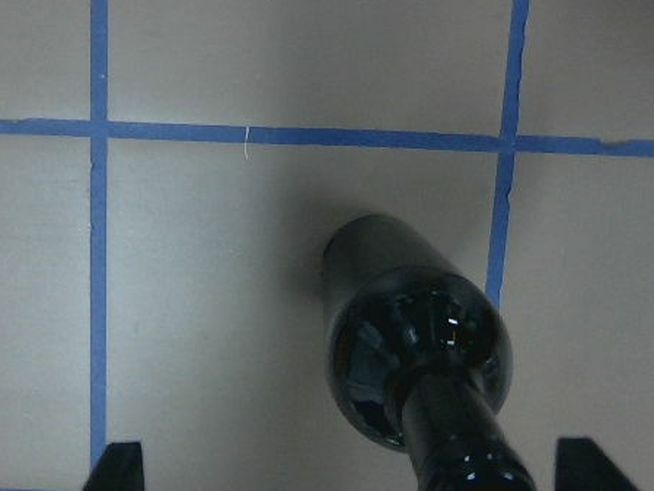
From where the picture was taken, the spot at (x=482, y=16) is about 38 centimeters away.
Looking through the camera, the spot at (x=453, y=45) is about 39 centimeters away.
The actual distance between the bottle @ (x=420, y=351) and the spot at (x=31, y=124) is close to 28 centimeters.
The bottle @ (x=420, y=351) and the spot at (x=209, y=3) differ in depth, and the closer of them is the bottle @ (x=420, y=351).
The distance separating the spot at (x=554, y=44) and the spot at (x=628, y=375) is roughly 21 centimeters.
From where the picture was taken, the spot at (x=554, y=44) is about 39 centimeters away.
